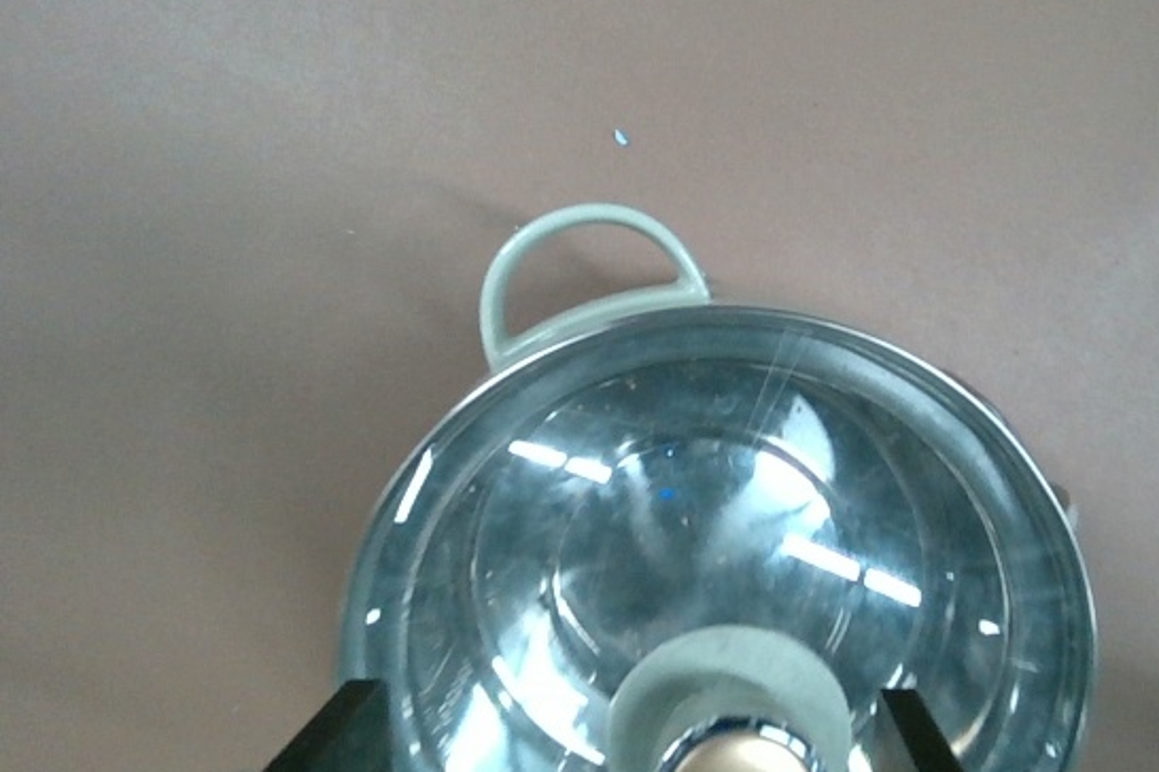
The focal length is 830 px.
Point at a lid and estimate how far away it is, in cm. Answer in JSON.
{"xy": [733, 522], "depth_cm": 35.5}
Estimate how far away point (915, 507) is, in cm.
31.5
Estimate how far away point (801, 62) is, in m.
0.360
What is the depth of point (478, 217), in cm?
36.3
